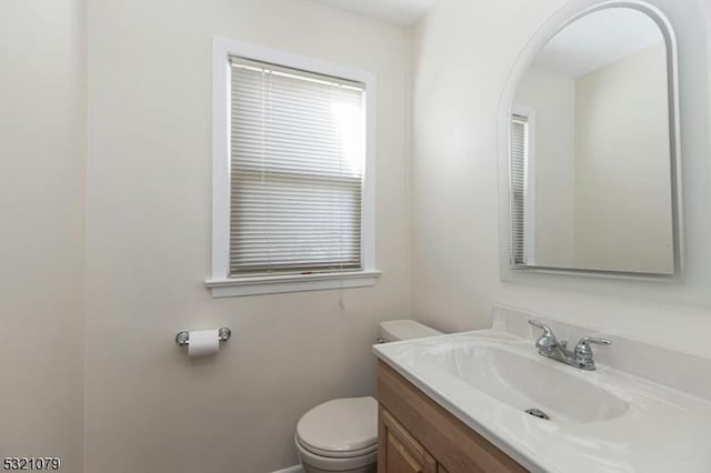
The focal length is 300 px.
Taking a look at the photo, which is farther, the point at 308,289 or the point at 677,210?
the point at 308,289

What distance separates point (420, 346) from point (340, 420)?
0.67 metres

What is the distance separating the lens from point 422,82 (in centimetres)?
184

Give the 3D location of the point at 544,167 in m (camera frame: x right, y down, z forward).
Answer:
(0.74, -0.27, 1.18)

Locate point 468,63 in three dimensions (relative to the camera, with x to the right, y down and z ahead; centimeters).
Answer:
(56, -86, 150)

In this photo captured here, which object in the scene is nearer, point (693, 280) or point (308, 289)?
point (693, 280)

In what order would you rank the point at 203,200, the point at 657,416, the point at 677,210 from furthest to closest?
1. the point at 203,200
2. the point at 677,210
3. the point at 657,416

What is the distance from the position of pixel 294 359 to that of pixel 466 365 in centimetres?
94

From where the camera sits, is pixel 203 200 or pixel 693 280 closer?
pixel 693 280

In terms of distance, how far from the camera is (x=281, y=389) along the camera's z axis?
1632mm

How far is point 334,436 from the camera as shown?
1321mm

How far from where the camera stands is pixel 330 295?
1.74 metres

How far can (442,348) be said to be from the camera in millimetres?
1106

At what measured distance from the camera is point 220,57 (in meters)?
1.50

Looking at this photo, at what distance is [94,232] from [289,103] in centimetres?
110

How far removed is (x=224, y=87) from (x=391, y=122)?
0.97m

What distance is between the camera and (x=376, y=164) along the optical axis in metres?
1.86

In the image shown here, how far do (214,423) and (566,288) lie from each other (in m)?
1.68

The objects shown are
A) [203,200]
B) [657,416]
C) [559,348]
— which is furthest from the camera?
[203,200]

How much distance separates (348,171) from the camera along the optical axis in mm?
1802

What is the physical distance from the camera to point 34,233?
3.18ft

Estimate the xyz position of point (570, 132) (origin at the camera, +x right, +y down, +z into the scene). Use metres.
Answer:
(0.77, -0.37, 1.09)

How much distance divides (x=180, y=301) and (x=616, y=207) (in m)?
1.78
